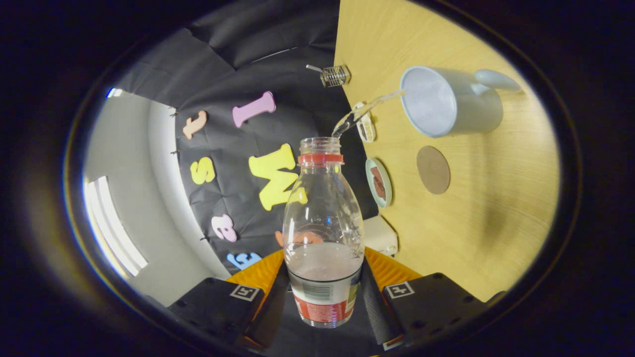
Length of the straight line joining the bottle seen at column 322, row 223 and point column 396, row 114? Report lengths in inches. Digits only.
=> 12.6
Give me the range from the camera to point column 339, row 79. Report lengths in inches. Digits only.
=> 17.9
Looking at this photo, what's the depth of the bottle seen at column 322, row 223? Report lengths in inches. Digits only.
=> 3.8
